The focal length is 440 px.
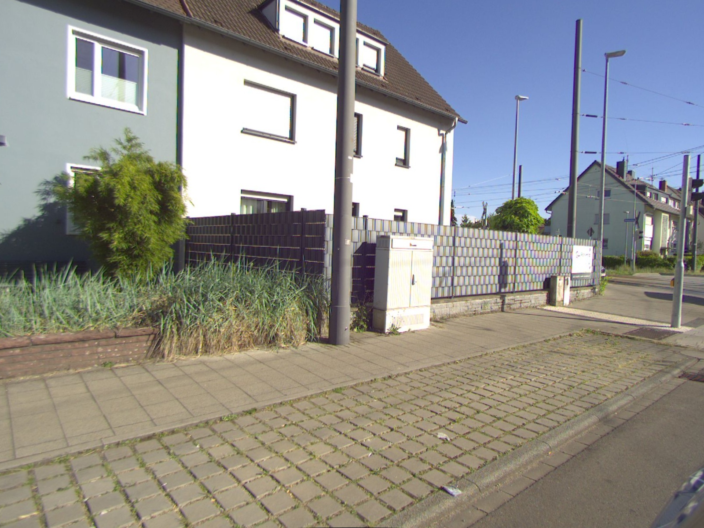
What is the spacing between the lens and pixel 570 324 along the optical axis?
8729mm

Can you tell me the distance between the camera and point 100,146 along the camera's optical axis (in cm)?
935

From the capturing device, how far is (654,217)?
4895cm

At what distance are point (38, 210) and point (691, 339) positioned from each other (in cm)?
1299

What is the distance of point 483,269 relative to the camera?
9768 millimetres

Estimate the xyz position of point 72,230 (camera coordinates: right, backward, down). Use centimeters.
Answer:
(-524, -818, -61)

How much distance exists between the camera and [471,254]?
9.43 m

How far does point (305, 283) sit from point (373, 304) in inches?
54.9

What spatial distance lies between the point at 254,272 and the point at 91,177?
143 inches

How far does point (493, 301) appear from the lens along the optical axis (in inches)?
392

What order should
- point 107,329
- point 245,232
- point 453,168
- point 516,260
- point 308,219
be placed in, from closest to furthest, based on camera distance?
1. point 107,329
2. point 308,219
3. point 245,232
4. point 516,260
5. point 453,168

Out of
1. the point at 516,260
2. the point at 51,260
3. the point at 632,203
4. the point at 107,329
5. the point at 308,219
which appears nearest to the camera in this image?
the point at 107,329

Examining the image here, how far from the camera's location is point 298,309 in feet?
20.4

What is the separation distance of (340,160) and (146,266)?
4853mm

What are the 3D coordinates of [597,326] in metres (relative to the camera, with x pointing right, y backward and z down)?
(4.95, -8.82, 1.22)

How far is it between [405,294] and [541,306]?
17.4ft

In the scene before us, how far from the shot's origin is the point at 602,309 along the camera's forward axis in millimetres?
11012

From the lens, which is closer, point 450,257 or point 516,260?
point 450,257

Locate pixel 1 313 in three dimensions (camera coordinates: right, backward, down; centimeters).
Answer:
(-373, -466, 50)

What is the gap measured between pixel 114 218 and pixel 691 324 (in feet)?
39.7

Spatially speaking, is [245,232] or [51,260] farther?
[51,260]

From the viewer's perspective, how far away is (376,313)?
732cm

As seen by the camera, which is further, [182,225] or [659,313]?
[659,313]
